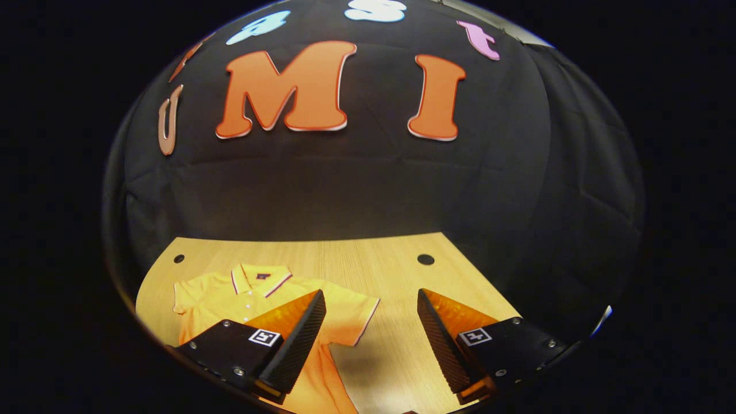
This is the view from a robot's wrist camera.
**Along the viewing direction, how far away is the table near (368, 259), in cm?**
50.6 cm

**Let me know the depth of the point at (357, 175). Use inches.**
18.4 in

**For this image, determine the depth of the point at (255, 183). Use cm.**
42.8 cm

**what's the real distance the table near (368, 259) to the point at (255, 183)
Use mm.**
395 mm

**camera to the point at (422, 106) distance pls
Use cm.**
37.9 cm

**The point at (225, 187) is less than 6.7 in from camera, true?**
No

